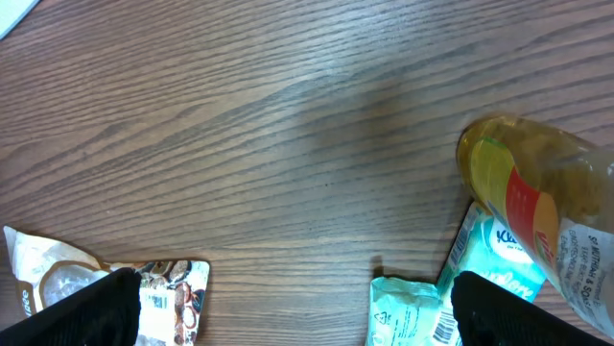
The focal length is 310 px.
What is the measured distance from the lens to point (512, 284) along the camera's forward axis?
195mm

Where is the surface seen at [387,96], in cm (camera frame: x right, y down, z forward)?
(5.5, -5.0, 20.7)

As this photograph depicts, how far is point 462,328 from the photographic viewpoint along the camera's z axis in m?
0.089

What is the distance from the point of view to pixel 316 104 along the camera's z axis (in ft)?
0.713

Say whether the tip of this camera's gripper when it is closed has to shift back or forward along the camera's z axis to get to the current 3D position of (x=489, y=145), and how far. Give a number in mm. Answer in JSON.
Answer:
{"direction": "forward", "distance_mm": 74}

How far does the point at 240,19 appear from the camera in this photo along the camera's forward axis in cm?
21.0

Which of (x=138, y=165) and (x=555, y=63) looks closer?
(x=555, y=63)

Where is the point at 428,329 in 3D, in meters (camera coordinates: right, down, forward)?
(0.090, 0.114, 0.225)

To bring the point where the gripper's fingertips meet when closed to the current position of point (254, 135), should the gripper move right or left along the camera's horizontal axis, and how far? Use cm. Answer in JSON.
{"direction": "left", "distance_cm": 3.7}

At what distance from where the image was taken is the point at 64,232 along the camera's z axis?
0.300 meters

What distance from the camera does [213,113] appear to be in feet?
0.767

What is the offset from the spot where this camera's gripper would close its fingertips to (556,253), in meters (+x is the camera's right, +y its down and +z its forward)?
(0.084, -0.008, 0.007)

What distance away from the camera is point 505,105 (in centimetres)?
19.5

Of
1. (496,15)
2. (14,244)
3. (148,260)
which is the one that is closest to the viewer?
(496,15)

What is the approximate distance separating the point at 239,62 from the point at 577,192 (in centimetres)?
19.8

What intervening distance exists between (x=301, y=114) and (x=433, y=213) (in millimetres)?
118

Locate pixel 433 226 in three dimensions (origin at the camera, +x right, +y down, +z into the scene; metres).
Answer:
(0.094, 0.040, 0.227)

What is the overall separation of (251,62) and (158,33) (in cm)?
7.3

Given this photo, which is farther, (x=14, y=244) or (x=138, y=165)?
(x=14, y=244)

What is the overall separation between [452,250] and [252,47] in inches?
7.99

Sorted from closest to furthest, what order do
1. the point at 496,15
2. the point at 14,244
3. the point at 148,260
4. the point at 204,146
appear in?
the point at 496,15
the point at 204,146
the point at 148,260
the point at 14,244

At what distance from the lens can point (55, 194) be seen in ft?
0.946

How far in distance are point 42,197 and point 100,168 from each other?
0.259 ft

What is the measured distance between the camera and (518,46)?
18.4 centimetres

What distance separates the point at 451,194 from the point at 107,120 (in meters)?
0.273

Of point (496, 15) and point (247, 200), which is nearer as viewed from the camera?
point (496, 15)

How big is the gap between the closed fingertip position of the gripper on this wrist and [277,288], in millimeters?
190
